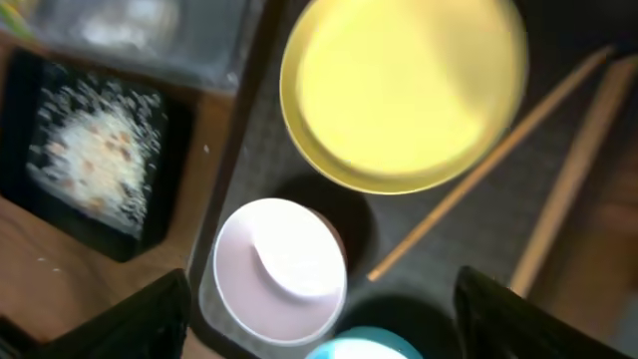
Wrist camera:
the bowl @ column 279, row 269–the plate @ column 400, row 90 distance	19.5 centimeters
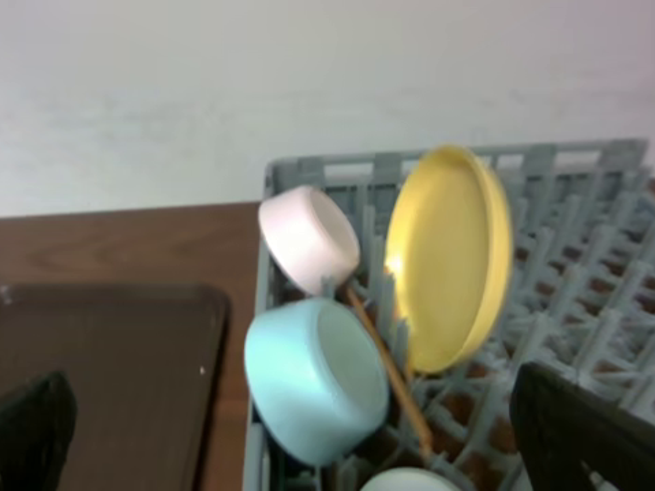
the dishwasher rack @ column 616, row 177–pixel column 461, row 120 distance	20.2 centimeters
